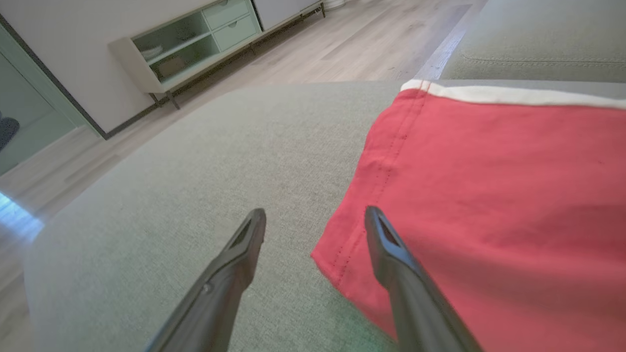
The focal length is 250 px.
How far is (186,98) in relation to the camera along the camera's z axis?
194.1 cm

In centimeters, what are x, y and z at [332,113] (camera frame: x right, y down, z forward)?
(2.3, -7.4, 29.6)

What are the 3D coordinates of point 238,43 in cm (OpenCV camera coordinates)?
(-59.4, -105.4, 201.7)

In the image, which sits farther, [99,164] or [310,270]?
[99,164]

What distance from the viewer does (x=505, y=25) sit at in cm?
43.0

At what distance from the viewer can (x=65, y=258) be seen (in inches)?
10.30

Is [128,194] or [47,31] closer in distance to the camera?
[128,194]

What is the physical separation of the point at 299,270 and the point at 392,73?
1.29m

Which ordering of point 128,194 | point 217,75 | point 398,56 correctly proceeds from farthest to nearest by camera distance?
point 217,75
point 398,56
point 128,194

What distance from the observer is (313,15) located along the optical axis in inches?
117.12

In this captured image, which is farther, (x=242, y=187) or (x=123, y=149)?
(x=123, y=149)

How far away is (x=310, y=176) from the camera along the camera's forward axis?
21.5 centimetres

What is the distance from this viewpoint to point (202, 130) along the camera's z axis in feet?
1.26

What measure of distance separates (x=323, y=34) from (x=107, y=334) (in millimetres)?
2429

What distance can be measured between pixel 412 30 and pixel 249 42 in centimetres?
124.2

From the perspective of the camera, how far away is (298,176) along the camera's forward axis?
221mm

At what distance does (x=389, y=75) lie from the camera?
1236 mm

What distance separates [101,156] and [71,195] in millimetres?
363

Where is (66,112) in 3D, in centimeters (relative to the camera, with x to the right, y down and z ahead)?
(-221.2, -57.2, 214.9)

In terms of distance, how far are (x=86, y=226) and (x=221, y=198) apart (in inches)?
8.21

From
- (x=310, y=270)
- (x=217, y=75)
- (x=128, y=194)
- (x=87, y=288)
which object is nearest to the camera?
(x=310, y=270)

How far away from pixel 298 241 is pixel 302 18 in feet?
10.86

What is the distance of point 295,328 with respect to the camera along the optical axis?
0.13 m
